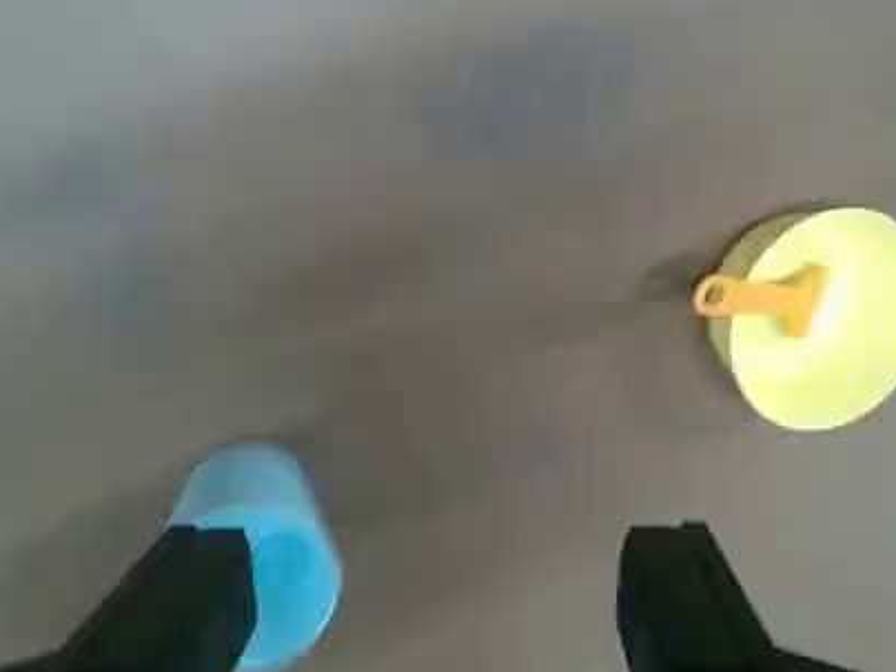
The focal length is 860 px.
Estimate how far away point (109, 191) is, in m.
0.367
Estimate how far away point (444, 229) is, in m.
0.413
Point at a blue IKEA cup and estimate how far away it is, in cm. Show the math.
Location: (249, 486)
Edges: (218, 451), (300, 655)
Span in the image = sqrt((300 - 218)^2 + (655 - 451)^2) = 220 px
Actual span: about 10.0 cm
Distance = focal length * actual span / span in the image = 860 * 10.0 / 220 = 39.1 cm
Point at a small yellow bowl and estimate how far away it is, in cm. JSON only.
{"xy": [815, 382], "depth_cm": 47.1}
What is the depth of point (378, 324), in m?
0.416
